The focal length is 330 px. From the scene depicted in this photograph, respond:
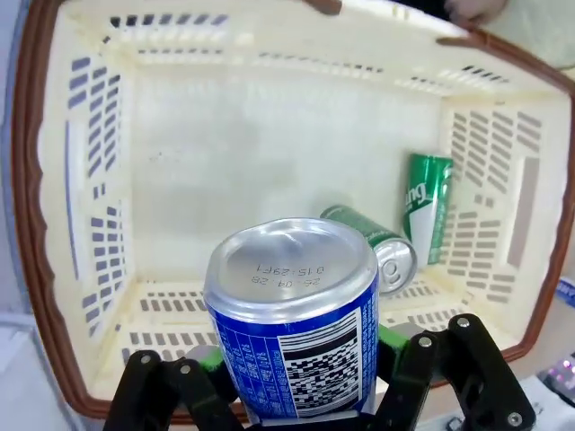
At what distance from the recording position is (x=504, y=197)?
27.7 cm

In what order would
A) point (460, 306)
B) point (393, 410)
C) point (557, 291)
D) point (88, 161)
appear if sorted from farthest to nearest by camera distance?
point (557, 291)
point (460, 306)
point (88, 161)
point (393, 410)

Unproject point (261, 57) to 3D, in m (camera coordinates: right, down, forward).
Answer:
(-0.023, -0.148, 0.271)

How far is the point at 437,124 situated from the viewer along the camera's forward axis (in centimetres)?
36.9

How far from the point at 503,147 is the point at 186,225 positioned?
1.126 ft

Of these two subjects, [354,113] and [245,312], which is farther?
[354,113]

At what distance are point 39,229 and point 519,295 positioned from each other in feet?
1.214

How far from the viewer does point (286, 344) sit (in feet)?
0.273

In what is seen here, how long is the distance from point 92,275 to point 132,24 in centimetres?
17.7

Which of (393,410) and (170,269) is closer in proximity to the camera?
(393,410)

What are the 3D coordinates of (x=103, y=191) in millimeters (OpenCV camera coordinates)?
(-149, -23, 236)

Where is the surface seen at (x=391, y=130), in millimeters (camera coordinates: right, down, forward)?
(121, -105, 360)

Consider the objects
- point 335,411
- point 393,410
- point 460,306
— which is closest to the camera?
point 393,410

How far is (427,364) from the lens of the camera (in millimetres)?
88

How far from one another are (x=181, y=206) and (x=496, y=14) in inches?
20.65

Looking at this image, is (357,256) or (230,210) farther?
(230,210)

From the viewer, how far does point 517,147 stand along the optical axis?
10.09 inches

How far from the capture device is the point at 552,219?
0.705 ft

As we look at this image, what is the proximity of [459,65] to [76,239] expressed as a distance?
30.2cm

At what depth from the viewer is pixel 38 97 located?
11.6 cm

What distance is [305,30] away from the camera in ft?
0.600

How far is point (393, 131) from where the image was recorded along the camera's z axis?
36.0 cm

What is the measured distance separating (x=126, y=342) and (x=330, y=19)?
10.92 inches
